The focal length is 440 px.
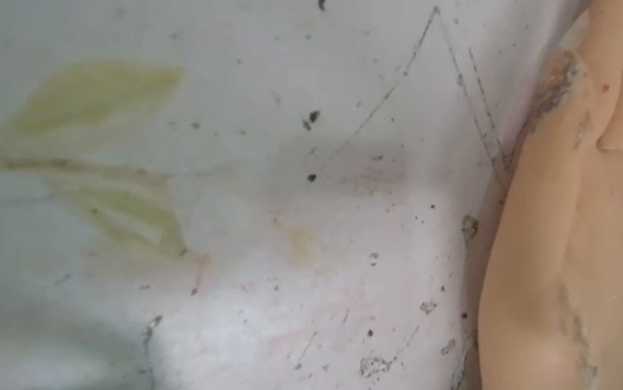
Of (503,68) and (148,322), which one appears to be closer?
(148,322)

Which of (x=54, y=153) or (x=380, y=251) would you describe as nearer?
(x=54, y=153)

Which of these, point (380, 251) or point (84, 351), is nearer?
point (84, 351)

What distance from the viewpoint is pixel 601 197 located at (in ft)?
0.409

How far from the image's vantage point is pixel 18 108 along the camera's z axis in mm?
84

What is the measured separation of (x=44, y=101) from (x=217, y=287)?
0.159 feet

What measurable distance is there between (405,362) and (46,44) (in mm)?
120

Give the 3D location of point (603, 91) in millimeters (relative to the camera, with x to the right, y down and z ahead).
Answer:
(84, -28, 115)

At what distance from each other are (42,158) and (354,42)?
6.6cm

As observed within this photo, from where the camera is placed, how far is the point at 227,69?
95 millimetres

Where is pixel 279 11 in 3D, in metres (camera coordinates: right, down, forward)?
(-0.006, -0.037, 0.095)

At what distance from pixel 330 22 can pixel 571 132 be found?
0.233 ft

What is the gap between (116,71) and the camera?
88 millimetres

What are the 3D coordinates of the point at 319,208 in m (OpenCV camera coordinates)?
(0.003, 0.003, 0.112)

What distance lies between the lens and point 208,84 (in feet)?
0.310

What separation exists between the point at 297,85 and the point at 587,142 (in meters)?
0.084

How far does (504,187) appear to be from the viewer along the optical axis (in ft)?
0.452

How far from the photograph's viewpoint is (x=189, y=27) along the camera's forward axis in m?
0.090

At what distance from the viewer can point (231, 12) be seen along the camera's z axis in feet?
0.302

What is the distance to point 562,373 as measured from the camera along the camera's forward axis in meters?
0.113

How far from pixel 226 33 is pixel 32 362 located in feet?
0.233
